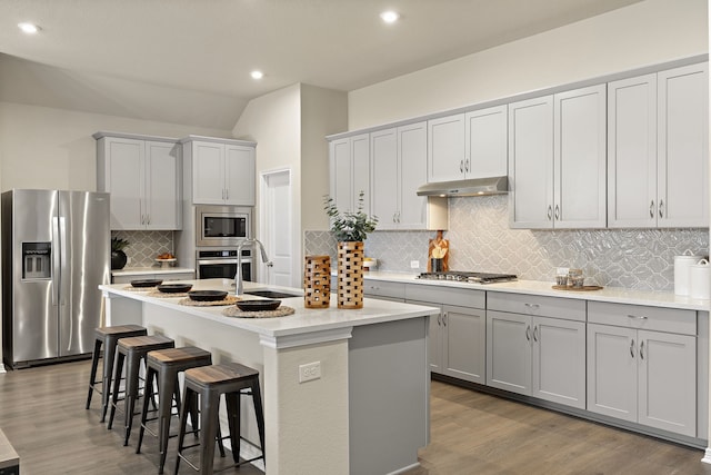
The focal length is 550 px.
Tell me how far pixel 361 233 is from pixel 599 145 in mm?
2159

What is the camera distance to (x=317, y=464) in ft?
9.00

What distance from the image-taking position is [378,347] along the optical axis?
119 inches

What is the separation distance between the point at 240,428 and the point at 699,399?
2812mm

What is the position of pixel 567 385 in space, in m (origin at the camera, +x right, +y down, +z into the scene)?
(1.55, 1.08, 4.06)

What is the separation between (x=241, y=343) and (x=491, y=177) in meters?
2.70

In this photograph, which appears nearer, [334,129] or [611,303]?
[611,303]

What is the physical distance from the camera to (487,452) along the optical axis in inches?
136

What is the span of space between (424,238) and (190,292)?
291 cm

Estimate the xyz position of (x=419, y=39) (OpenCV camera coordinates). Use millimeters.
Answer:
(580, -1796, 5027)

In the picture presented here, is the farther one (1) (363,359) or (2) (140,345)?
(2) (140,345)

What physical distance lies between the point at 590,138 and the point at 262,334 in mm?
3003

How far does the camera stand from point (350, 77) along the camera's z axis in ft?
20.6

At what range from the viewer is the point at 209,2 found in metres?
4.21

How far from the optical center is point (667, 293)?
404 centimetres

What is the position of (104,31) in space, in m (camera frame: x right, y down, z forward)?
(-2.17, -1.78, 4.80)

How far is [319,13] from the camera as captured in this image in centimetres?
445

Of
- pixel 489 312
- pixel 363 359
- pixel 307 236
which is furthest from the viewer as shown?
pixel 307 236

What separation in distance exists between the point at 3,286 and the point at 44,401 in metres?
1.84

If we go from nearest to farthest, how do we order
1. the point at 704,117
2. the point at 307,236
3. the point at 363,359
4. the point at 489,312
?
the point at 363,359
the point at 704,117
the point at 489,312
the point at 307,236

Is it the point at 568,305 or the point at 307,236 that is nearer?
the point at 568,305

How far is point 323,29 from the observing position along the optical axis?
4.79 m

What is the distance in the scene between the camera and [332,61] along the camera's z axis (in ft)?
18.7
